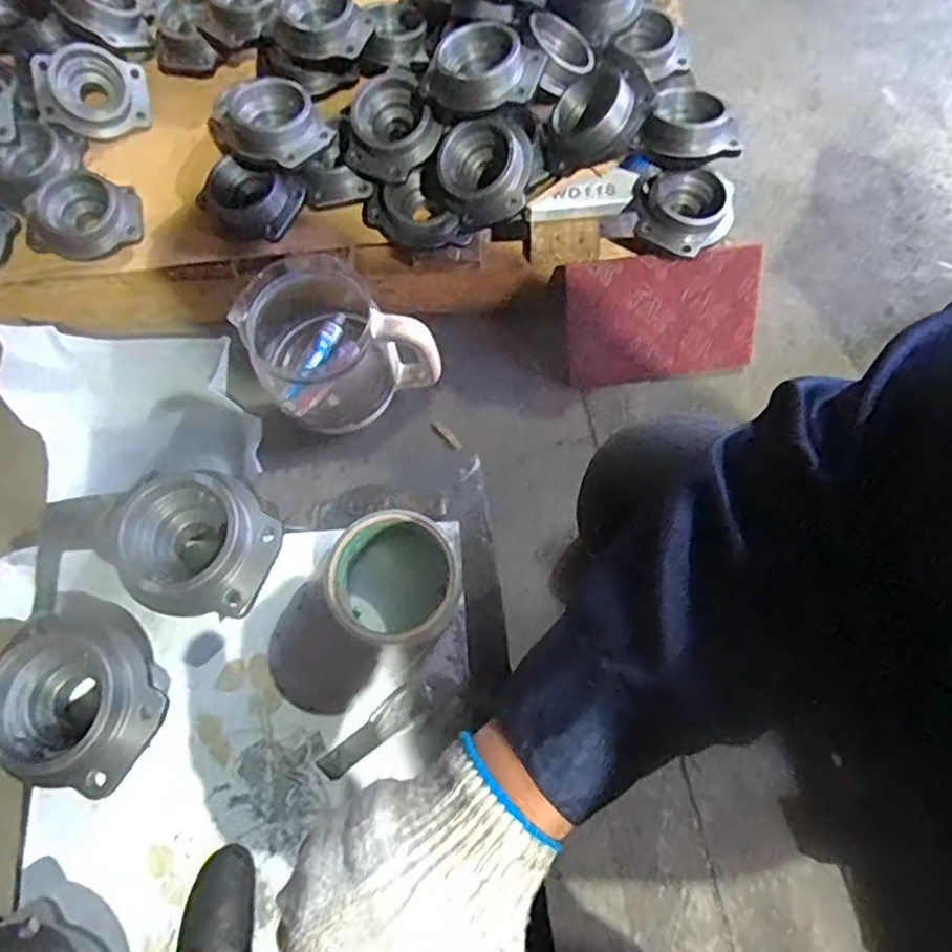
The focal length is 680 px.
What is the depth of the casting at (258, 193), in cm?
76.3
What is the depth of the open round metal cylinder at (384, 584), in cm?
47.8
